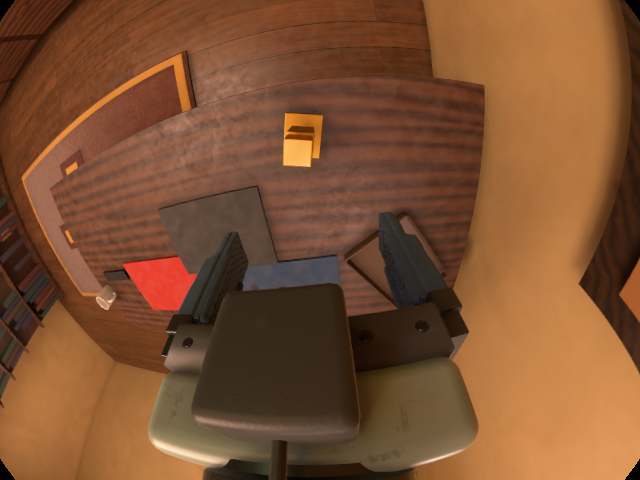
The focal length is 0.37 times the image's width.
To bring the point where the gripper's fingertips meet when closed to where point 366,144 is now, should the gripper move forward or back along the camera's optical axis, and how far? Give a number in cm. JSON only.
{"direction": "forward", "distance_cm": 39.7}

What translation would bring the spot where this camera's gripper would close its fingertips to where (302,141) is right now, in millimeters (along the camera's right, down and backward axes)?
(-20, -150, -177)

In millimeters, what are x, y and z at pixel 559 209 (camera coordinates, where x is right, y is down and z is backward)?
(587, -75, -353)

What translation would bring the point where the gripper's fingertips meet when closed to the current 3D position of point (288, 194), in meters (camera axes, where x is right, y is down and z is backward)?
(-0.079, -0.123, -0.467)

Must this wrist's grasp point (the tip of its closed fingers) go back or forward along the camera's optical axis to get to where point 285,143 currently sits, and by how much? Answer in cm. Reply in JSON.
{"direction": "forward", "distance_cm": 17.8}

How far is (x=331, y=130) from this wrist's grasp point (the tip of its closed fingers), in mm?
464

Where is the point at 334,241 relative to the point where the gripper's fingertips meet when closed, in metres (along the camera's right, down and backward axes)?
(0.052, 0.005, -0.556)

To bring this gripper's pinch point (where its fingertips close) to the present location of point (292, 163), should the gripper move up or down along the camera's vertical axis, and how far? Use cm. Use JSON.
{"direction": "up", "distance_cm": 12.0}

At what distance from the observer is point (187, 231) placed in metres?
0.646

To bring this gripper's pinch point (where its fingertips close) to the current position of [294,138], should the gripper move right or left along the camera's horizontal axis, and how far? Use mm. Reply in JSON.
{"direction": "left", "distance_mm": 32}

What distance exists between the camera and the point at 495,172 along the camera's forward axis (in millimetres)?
598

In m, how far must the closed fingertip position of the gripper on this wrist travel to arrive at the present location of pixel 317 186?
0.479

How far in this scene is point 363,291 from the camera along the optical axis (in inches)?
33.03

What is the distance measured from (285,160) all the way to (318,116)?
0.221m

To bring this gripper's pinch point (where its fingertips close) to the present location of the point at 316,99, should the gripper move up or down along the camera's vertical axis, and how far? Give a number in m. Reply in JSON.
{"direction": "up", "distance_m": 0.335}

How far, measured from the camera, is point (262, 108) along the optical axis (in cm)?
49.6

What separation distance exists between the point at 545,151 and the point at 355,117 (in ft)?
1.680

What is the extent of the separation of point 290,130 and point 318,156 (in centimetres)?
16.7

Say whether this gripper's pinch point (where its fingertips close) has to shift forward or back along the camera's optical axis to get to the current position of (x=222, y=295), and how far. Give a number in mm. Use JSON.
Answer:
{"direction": "back", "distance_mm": 41}

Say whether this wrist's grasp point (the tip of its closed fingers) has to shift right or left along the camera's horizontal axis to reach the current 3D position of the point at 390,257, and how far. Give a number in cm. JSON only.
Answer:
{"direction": "right", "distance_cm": 4.7}
